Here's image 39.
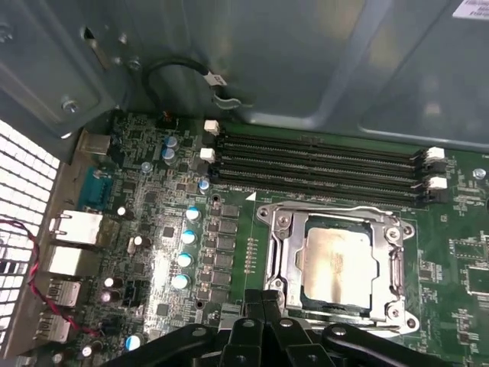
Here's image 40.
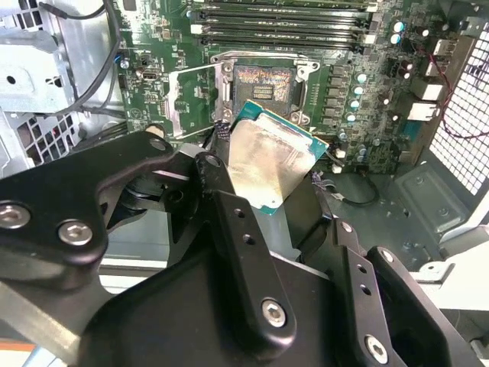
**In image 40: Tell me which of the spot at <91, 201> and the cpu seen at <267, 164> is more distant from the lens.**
The cpu seen at <267, 164>.

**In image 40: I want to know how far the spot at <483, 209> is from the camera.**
21.4 cm.

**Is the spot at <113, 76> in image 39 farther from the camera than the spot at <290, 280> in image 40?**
Yes.

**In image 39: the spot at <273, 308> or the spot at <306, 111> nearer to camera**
The spot at <273, 308>.

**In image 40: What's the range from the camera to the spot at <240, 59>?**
28.2 cm.

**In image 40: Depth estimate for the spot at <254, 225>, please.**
8.5 cm.

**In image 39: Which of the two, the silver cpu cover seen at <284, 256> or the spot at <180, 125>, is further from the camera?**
The spot at <180, 125>.

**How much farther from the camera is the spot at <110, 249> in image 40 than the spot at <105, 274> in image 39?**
5.5 cm.

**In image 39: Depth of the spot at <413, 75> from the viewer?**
15.3 cm.

